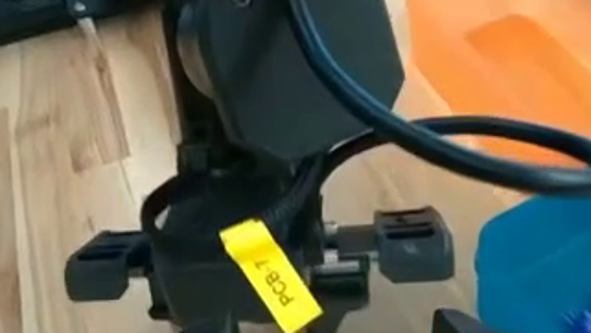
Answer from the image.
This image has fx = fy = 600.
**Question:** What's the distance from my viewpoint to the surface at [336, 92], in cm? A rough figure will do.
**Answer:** About 17 centimetres.

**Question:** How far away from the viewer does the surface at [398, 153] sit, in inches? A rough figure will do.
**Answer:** Depth: 16 inches.

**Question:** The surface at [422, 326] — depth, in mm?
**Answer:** That's 332 millimetres.

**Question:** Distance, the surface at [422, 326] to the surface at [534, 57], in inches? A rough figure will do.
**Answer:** Around 10 inches.

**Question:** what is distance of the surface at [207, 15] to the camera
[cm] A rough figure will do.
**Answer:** Roughly 17 centimetres from the viewpoint.

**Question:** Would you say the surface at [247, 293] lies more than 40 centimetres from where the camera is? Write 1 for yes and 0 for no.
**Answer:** 0

